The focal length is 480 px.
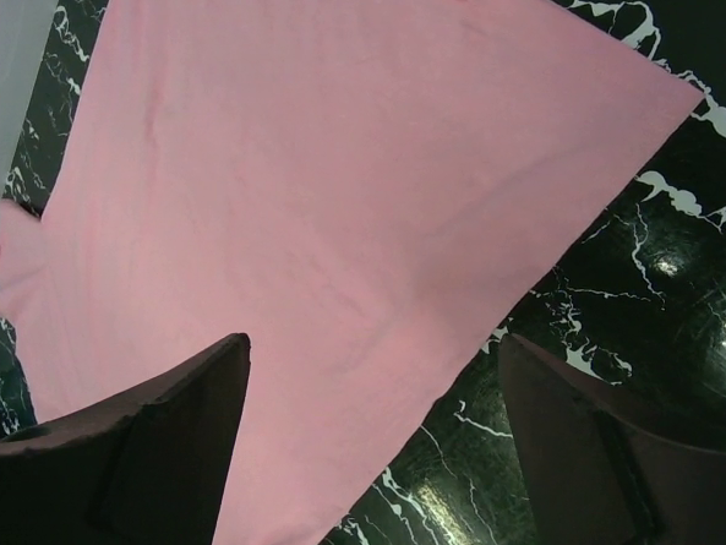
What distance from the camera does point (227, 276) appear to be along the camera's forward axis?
0.378 m

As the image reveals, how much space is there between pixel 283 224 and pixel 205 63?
0.154m

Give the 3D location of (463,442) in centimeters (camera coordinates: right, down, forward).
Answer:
(5.7, 9.7, 26.8)

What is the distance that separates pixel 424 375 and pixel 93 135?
421 mm

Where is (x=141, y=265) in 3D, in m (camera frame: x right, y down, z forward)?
(-0.205, -0.007, 0.450)

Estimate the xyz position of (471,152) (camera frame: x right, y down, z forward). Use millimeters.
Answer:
(58, -64, 256)

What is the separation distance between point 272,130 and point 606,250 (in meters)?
0.234

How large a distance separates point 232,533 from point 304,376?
0.168 metres

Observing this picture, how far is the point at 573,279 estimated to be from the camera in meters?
0.230

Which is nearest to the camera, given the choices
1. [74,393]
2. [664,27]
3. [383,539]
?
[664,27]

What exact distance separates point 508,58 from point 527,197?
7.2 cm

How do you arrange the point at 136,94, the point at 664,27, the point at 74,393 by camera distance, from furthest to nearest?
the point at 74,393
the point at 136,94
the point at 664,27

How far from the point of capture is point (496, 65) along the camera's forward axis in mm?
247

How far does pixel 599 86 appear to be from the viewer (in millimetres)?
219

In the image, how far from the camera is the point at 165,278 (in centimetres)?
42.8

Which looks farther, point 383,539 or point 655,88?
point 383,539

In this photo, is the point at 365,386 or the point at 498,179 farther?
the point at 365,386

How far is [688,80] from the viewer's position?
19.9cm

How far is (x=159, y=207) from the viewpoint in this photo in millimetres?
428

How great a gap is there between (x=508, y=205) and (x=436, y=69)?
0.088m

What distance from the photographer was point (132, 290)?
0.461 m

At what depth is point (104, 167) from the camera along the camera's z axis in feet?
1.575

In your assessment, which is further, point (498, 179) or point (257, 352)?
point (257, 352)
